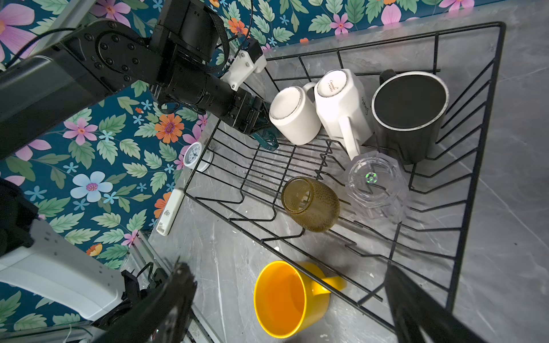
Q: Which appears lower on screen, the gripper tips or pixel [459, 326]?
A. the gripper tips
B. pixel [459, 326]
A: B
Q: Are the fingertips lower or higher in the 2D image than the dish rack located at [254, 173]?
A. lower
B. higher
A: A
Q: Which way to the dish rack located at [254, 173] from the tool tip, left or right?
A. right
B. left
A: B
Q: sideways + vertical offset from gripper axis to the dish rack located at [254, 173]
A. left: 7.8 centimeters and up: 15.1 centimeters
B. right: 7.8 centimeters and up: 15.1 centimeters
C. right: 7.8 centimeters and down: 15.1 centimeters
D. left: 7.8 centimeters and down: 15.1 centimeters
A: D
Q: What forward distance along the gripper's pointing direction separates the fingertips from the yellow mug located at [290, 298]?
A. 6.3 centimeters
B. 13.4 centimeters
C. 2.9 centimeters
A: B
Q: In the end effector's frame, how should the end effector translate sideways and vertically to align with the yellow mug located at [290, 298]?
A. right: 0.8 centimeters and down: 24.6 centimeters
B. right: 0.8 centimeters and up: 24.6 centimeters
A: A
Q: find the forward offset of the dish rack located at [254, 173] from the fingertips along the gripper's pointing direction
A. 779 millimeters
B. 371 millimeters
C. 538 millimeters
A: B
